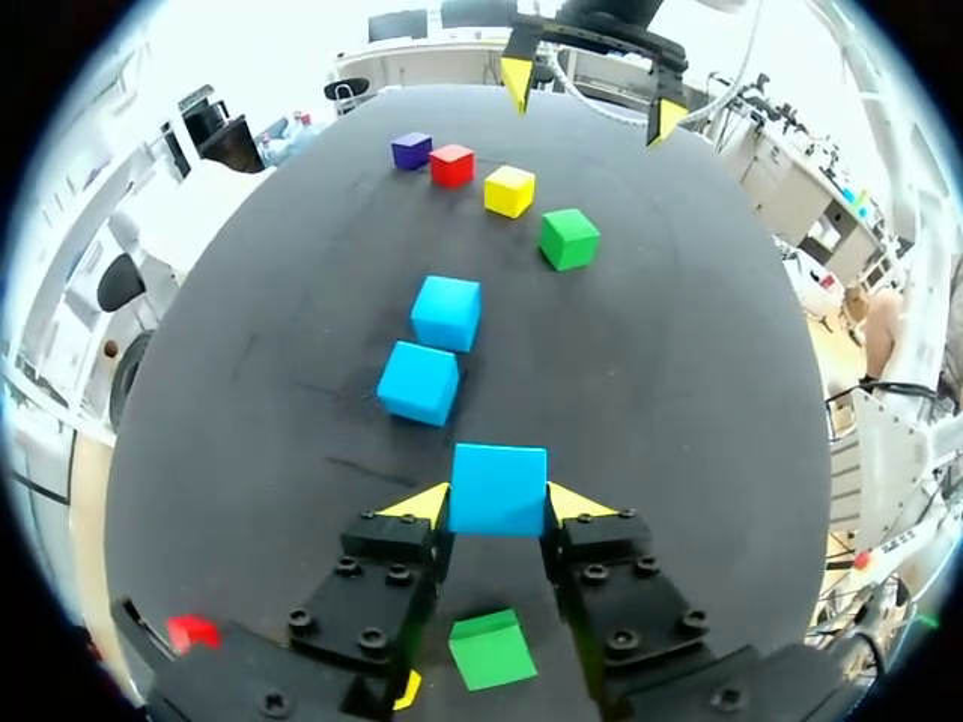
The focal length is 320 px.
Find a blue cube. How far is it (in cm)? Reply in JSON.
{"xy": [498, 489], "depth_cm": 9.8}
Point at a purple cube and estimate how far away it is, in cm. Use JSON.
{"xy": [411, 151], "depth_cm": 25.2}
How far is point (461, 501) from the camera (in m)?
0.096
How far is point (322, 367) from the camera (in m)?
0.178
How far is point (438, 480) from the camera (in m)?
0.153
